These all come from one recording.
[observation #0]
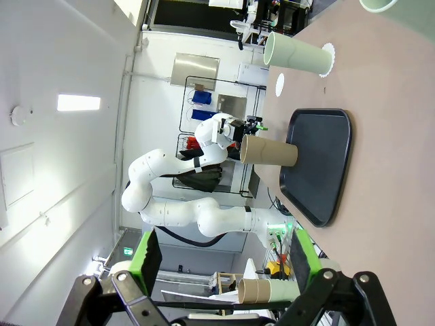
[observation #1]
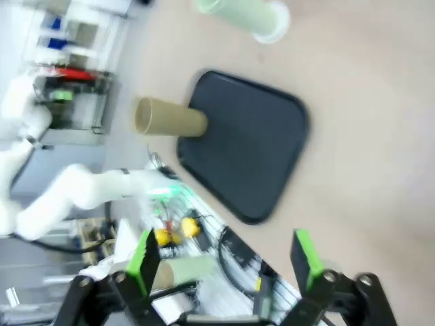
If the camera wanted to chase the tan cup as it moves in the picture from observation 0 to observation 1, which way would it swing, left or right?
left
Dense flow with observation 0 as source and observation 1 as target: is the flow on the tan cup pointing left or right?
left
